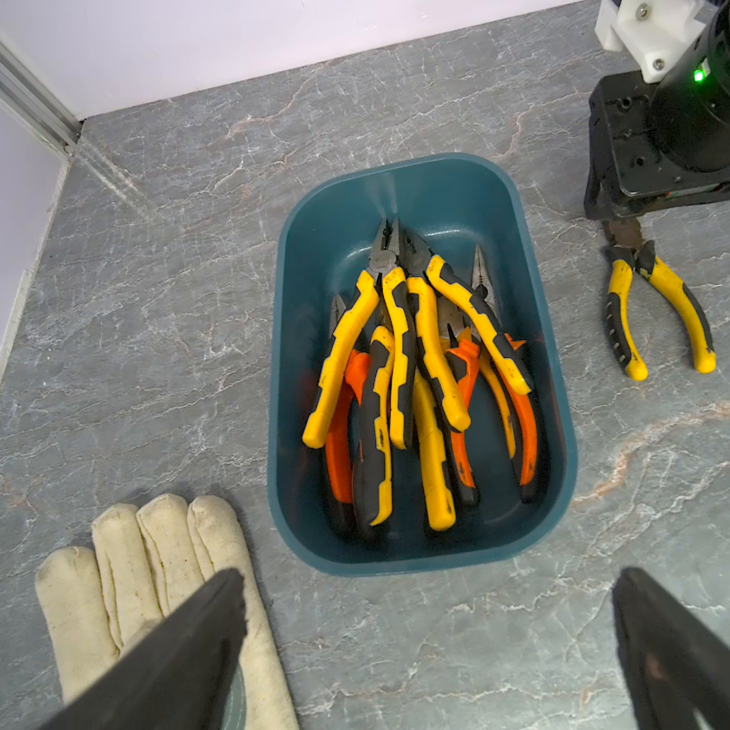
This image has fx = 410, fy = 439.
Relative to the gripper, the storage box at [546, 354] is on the right.
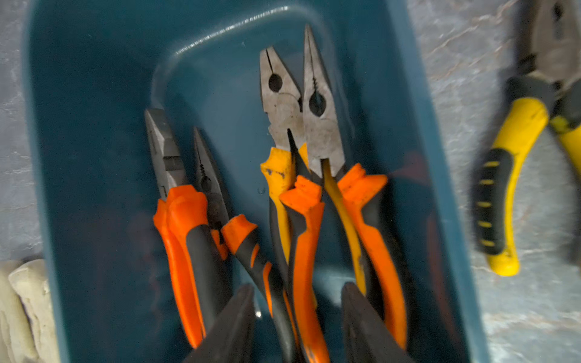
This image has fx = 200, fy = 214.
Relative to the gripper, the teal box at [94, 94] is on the left.
